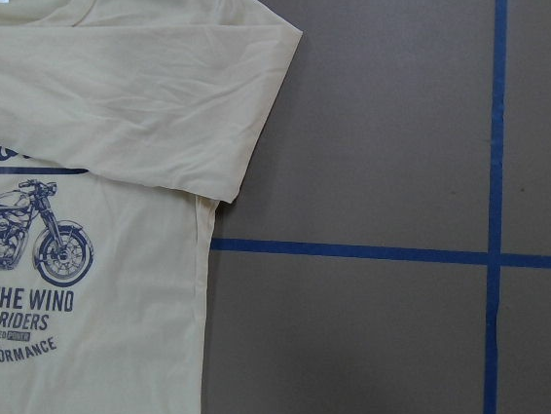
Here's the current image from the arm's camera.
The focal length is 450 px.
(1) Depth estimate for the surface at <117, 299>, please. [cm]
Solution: The depth is 37.1 centimetres.
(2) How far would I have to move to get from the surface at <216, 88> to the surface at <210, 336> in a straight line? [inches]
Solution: Approximately 8.0 inches.
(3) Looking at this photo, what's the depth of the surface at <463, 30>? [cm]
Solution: It's roughly 37.2 centimetres from the lens.
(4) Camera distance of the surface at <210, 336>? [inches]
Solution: Depth: 14.5 inches.
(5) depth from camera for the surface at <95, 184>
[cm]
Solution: The surface at <95, 184> sits about 38.1 centimetres away.
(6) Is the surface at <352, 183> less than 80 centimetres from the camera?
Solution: yes
